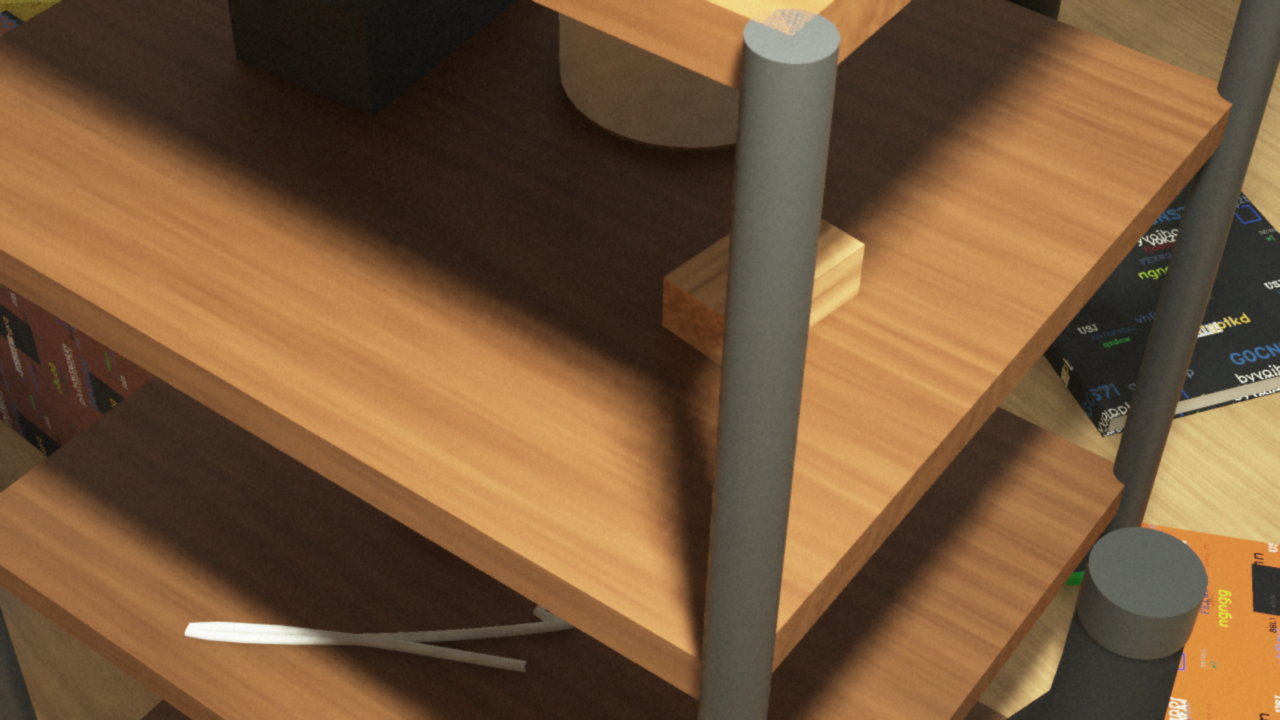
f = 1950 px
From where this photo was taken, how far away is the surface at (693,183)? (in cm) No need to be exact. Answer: 54cm
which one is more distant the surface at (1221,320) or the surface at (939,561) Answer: the surface at (1221,320)
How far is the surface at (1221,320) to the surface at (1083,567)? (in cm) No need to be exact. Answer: 19cm
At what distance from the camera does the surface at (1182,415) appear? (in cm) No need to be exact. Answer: 96cm
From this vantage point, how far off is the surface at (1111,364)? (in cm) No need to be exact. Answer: 97cm
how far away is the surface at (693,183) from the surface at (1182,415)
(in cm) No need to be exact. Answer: 50cm
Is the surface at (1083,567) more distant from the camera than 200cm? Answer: no
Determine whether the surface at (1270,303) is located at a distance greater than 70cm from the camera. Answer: yes
